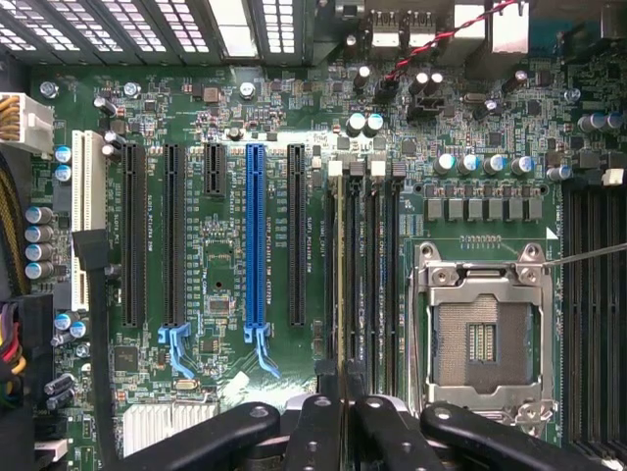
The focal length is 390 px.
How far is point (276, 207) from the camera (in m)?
0.199
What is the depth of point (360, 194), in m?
0.197
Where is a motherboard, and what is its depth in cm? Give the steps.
Location: (297, 218)
Opposite edges: (30, 270), (562, 248)
Size in pixels = √((562 − 30)² + (270 − 248)²) = 532 px
Actual size ≈ 27.3 cm
Distance from the camera = focal length × actual size ÷ size in pixels = 390 × 27.3 ÷ 532 = 20.0 cm
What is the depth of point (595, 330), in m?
0.202
